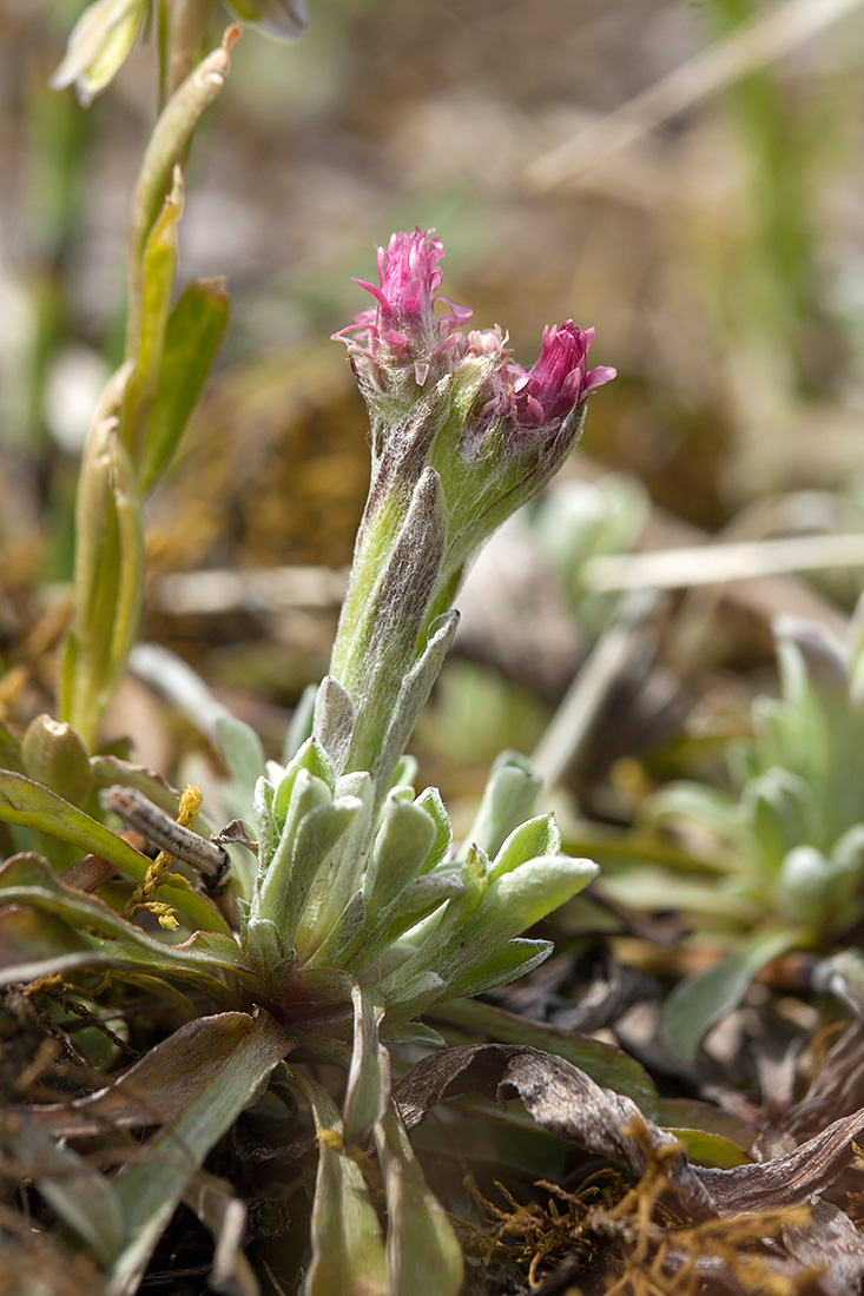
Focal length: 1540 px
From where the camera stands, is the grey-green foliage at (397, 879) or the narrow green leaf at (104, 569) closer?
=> the grey-green foliage
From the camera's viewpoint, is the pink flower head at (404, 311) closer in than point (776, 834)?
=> yes
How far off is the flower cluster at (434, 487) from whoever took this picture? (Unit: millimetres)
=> 93 millimeters
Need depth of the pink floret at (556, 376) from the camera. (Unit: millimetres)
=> 94 millimeters
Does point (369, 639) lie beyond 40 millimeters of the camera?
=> yes
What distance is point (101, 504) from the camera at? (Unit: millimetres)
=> 114 millimeters
